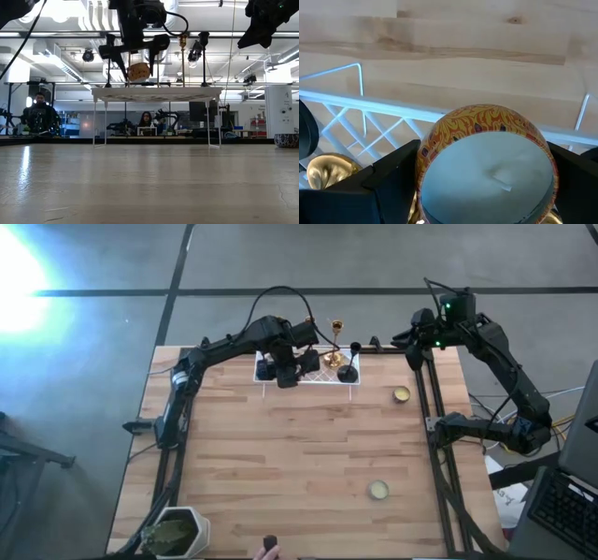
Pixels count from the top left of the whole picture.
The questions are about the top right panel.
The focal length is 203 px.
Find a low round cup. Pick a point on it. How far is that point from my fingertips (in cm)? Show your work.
Where the fingertips would meet: pixel (480, 149), depth ~ 11.0 cm
Low round cup: pixel (487, 167), depth ~ 8.5 cm
Forward = object depth - fingertip depth = 8.5 - 11.0 = -2.5 cm
Right of the fingertips ~ 0.0 cm
Down from the fingertips ~ 0.4 cm
Distance = sqrt(forward**2 + right**2 + down**2) = sqrt((-2.5)**2 + 0.0**2 + 0.4**2) = 2.5 cm
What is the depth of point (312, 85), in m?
0.344
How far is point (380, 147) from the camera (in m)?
0.373
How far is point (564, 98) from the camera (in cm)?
28.0
